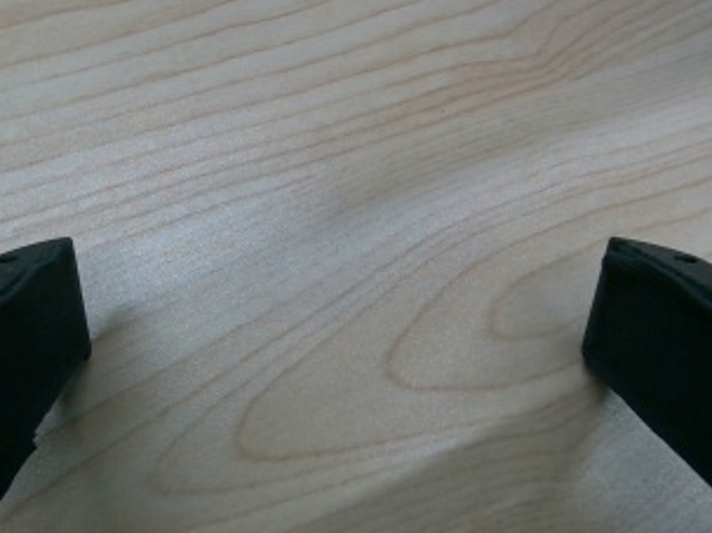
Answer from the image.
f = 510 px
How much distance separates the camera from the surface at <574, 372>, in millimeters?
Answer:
100 millimeters or so.
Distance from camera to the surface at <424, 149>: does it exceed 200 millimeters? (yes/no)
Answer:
No.
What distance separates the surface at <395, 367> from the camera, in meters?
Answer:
0.096 meters or so.
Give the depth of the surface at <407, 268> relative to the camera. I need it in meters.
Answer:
It's roughly 0.104 meters from the lens.
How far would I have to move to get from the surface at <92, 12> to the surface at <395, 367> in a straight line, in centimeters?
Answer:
Roughly 11.2 centimeters in a straight line.
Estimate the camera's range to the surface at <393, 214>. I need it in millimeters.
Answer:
Depth: 108 millimeters.
